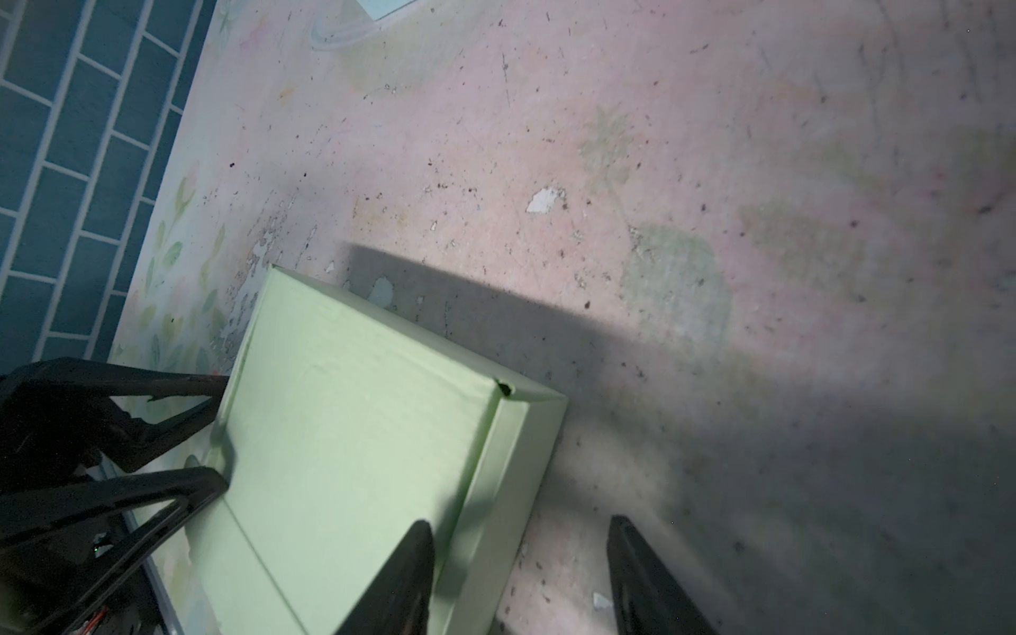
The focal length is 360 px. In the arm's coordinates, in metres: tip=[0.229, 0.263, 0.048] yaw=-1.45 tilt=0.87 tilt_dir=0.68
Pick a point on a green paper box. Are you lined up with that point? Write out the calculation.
Green paper box: pixel (358, 428)
Spot straight below the gripper: (567, 510)
Gap right in the picture ≈ -0.056 m
Gap up in the picture ≈ 0.026 m
Picture right, in the arm's axes = (cos(yaw), sin(yaw)) = (cos(-1.45), sin(-1.45)) = (0.121, -0.993)
Picture up, in the arm's axes = (-sin(yaw), cos(yaw)) = (0.993, 0.121)
Move = gap right × picture right + gap up × picture up = -0.056 × (0.121, -0.993) + 0.026 × (0.993, 0.121) = (0.019, 0.059) m
New position = tip + move = (0.229, 0.263) + (0.019, 0.059) = (0.248, 0.322) m
Length of the move = √(0.019² + 0.059²) = 0.062 m
Lined up (within 0.02 m)? 0.062 ≥ 0.02, so no
